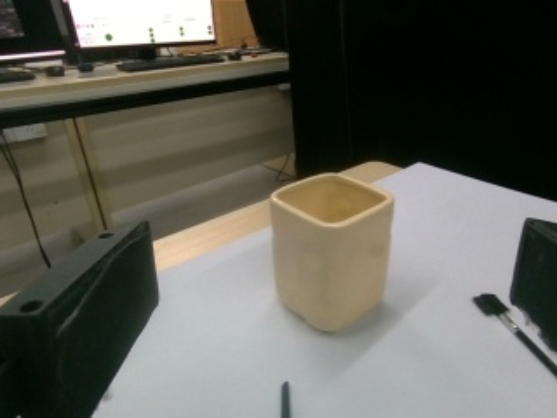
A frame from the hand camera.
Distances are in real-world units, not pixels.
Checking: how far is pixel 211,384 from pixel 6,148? It's about 1217 mm.
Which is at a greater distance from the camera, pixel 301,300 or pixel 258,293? Pixel 258,293 lies farther out.
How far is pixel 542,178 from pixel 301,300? That's roughly 934 mm.
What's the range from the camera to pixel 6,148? It's roughly 1170 mm from the lens.
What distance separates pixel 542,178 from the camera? I'd estimate 952 mm.
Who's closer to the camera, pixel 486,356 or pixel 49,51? Pretty sure it's pixel 486,356.
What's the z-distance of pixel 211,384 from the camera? 284 mm, roughly.
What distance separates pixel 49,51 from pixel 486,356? Somewhere around 1698 mm.
